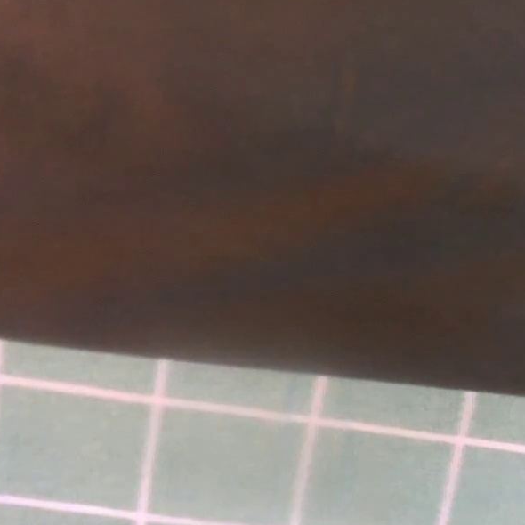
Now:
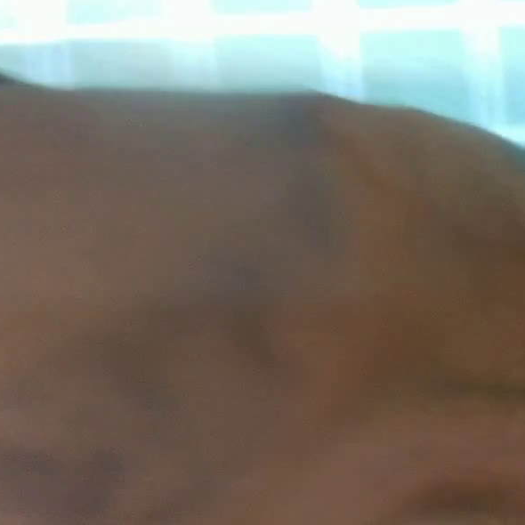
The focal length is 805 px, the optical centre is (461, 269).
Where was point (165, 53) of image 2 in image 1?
out of view
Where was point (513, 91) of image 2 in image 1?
out of view
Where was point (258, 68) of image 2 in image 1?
out of view
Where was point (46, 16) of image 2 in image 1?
out of view
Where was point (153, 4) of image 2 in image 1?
out of view
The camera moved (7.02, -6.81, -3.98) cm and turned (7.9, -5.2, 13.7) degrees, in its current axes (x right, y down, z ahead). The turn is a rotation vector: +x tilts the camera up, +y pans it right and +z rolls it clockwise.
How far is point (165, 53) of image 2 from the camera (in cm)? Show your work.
Same point in image 1: out of view, so can't triangulate
Depth ≈ 26.9 cm
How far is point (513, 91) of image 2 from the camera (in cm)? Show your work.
Same point in image 1: out of view, so can't triangulate
Depth ≈ 27.4 cm
